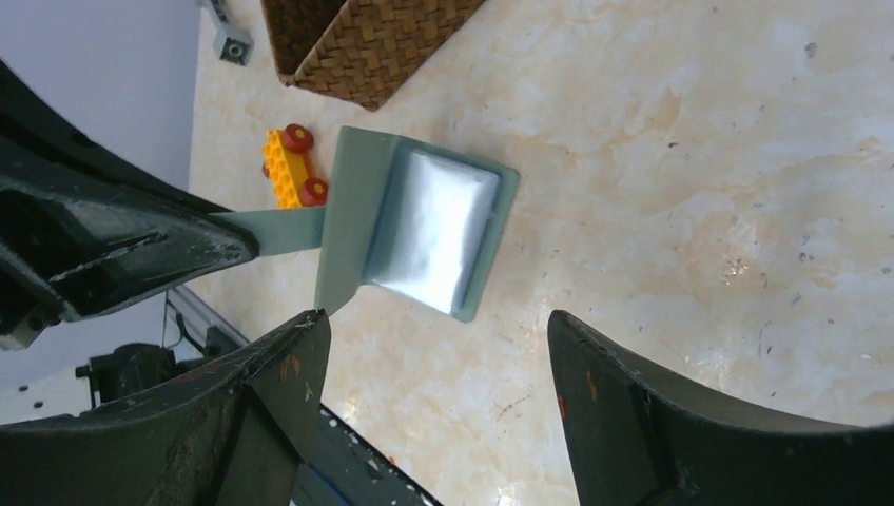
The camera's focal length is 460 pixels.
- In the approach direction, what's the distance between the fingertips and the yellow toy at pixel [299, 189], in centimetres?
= 23.3
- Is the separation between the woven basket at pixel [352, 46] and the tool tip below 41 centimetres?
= Yes.
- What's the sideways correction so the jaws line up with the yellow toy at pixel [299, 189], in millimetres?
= 129 left
